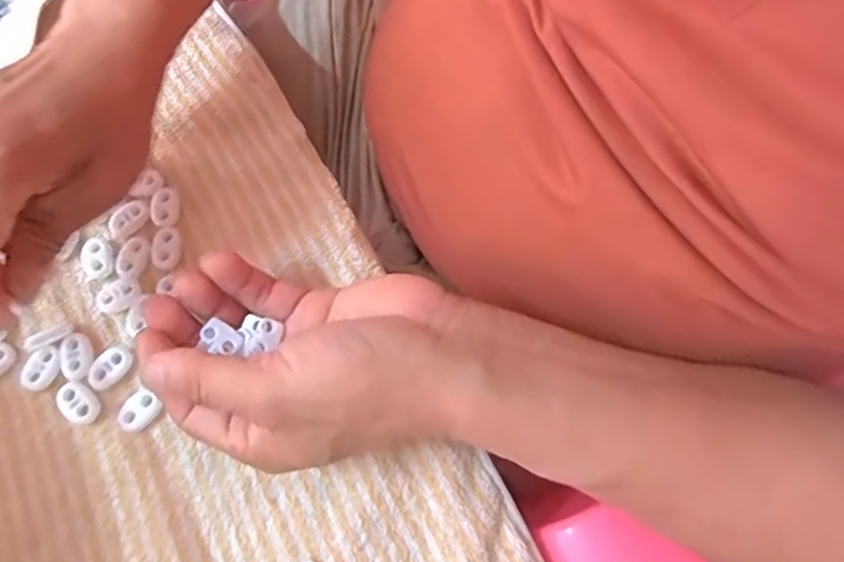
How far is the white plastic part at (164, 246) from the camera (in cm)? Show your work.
Edge pixels: (167, 227), (167, 270)
Physical size ≈ 2.3 cm
Size in pixels = 270 − 227 = 43 px
Focal length ≈ 630 px
Depth = focal length × physical size / size in pixels = 630 × 2.3 / 43 = 33.7 cm
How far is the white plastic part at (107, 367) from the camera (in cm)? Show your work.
Edge pixels: (90, 385), (129, 350)
Physical size ≈ 2.6 cm
Size in pixels = √((129 − 90)² + (385 − 350)²) = 52 px
Depth = focal length × physical size / size in pixels = 630 × 2.6 / 52 = 31.5 cm
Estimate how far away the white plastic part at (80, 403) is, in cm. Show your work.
Edge pixels: (56, 402), (100, 402)
Physical size ≈ 2.1 cm
Size in pixels = 100 − 56 = 44 px
Depth = focal length × physical size / size in pixels = 630 × 2.1 / 44 = 30.1 cm
